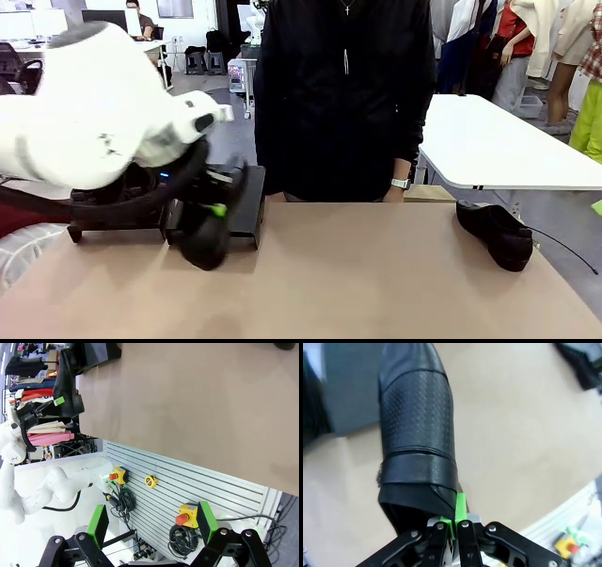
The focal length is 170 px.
**Question:** I'd like to know which is nearer the camera: the slatted panel at (201, 483) or point (175, 384). Tell me briefly.
**Answer:** Pretty sure it's point (175, 384).

**Question:** Please verify whether the lens is less than 38 inches from point (168, 545).
**Answer:** Yes.

**Question:** Guess how far point (165, 512) is from the lens. Give it in inches. Tell me briefly.
**Answer:** 30.8 inches or so.

